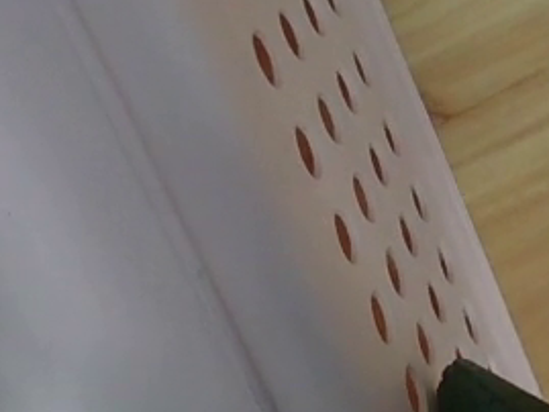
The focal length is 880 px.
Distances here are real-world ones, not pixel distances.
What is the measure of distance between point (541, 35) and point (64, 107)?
0.103 m

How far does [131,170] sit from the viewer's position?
0.119 metres

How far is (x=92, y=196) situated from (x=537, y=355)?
12.5 cm

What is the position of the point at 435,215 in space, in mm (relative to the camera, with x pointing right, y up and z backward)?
(31, -2, -177)

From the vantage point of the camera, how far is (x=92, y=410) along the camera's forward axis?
134 mm

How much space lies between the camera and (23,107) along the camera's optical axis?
0.389ft

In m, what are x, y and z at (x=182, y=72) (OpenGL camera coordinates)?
(-0.012, 0.017, -0.116)

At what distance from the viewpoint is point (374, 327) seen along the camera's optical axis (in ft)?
0.459

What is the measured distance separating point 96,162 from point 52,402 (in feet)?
0.137

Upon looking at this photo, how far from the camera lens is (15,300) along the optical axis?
0.423 ft

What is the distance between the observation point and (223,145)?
0.390 feet

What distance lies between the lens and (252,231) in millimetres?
122

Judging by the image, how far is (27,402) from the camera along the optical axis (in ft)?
0.446

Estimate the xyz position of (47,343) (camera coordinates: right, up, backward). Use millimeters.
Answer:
(-35, -21, -131)

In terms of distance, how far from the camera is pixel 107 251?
0.123 meters
